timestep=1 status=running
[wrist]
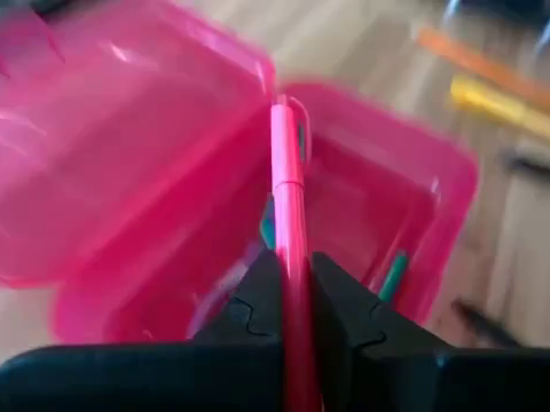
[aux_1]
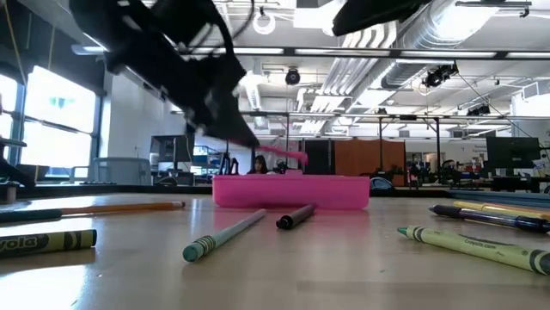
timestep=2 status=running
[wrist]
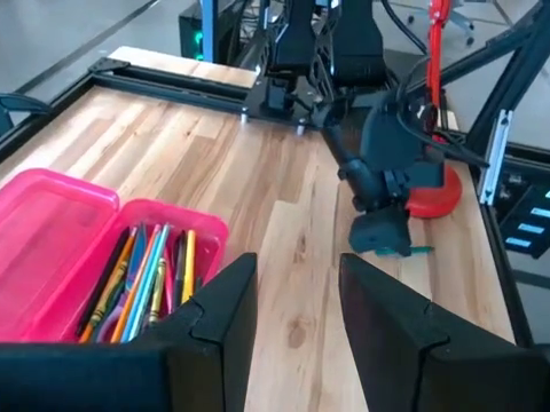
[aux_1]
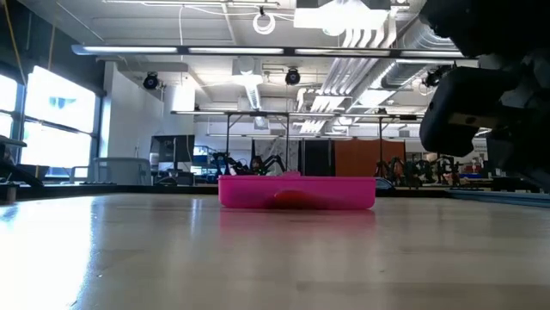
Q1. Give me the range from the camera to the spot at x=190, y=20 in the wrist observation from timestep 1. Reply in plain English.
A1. Around 29.0 centimeters.

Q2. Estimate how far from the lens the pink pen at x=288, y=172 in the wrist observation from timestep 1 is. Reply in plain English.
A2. The camera is 12.9 centimeters from the pink pen at x=288, y=172 in the wrist observation from timestep 1.

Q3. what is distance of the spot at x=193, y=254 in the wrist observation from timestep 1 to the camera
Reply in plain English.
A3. 20.7 centimeters.

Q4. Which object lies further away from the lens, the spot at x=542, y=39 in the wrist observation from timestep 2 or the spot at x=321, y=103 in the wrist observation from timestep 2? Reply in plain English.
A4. My answer is the spot at x=542, y=39 in the wrist observation from timestep 2.

